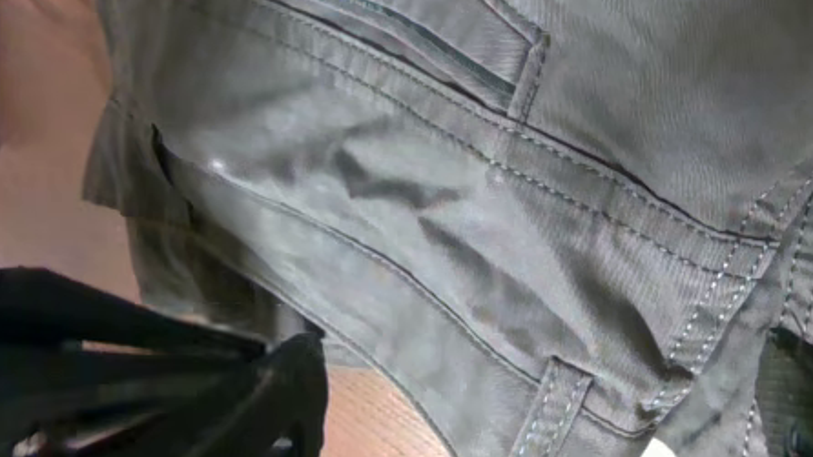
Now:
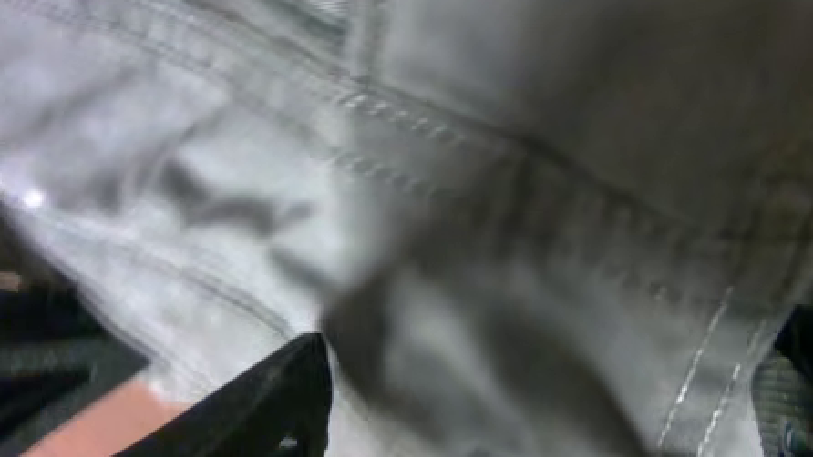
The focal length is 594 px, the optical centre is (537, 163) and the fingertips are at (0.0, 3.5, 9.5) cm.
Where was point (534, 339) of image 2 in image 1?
[609, 289]
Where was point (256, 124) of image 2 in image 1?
[420, 134]
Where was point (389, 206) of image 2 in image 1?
[521, 198]
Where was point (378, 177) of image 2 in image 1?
[517, 179]
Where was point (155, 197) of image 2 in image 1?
[325, 175]
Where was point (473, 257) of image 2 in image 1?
[574, 234]
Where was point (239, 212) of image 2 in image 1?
[395, 190]
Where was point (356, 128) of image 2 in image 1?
[508, 148]
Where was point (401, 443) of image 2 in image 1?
[500, 352]
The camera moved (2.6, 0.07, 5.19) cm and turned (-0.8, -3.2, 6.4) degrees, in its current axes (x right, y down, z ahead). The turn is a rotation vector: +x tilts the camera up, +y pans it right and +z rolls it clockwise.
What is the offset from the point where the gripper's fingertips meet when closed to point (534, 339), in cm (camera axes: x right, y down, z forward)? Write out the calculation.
Match in image 1: (609, 289)
Lens distortion: small
Corrected for the turn = (609, 289) rotated by (0.8, 3.2, -6.4) degrees = (656, 271)
Shift in x = 656 - 534 = 122 px
Pixels from centre = 656 - 537 = 119 px
Depth = (focal length * move right - pixels from centre * move ahead) / shift = (594 * 2.6 - 119 * 5.19) / 122 = (1544.4 - 617.61) / 122 = 926.79 / 122 = 7.6 cm
Right of the camera = (x - centre x) * depth / focal length = (534 - 537) * 7.6 / 594 = 0.0 cm
Down from the camera = (y - centre y) * depth / focal length = (339 - 163) * 7.6 / 594 = 2.3 cm
From the fingertips = (right, down, depth) - fingertips = (0.0, 2.3, 7.6) - (0.0, 3.5, 9.5) = (0.0, -1.2, -1.9) cm
Would closing now pinch that exact spot? no
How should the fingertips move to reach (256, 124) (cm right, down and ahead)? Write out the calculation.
Match in image 1: (420, 134)
Lens distortion: small
Corrected for the turn = (420, 134) rotated by (0.8, 3.2, -6.4) degrees = (451, 137)
Shift in x = 451 - 256 = 195 px
Pixels from centre = 451 - 537 = -86 px
Depth = (focal length * move right - pixels from centre * move ahead) / shift = (594 * 2.6 - (-86) * 5.19) / 195 = (1544.4 - (-446.34)) / 195 = 1990.74 / 195 = 10.2 cm
Right of the camera = (x - centre x) * depth / focal length = (256 - 537) * 10.2 / 594 = -4.8 cm
Down from the camera = (y - centre y) * depth / focal length = (124 - 163) * 10.2 / 594 = -0.7 cm
From the fingertips = (right, down, depth) - fingertips = (-4.8, -0.7, 10.2) - (0.0, 3.5, 9.5) = (-4.8, -4.2, 0.7) cm
Would closing now pinch that exact spot? no
